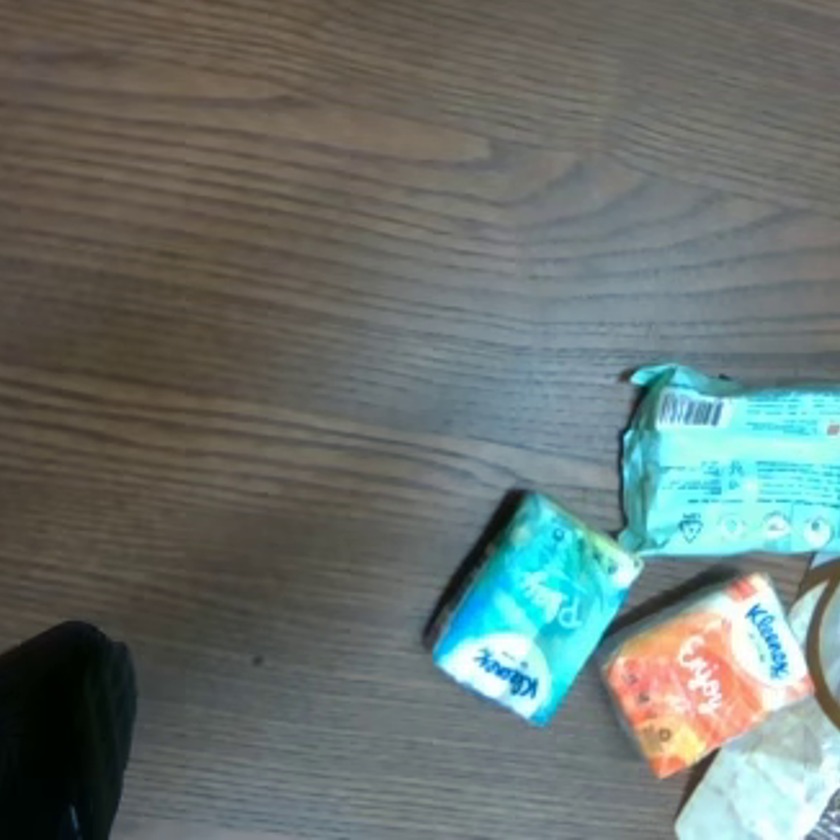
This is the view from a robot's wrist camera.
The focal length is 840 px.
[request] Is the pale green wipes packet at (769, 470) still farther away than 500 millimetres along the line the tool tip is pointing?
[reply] No.
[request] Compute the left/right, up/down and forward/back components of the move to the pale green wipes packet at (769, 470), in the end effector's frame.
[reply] Right 99 millimetres, down 106 millimetres, forward 211 millimetres.
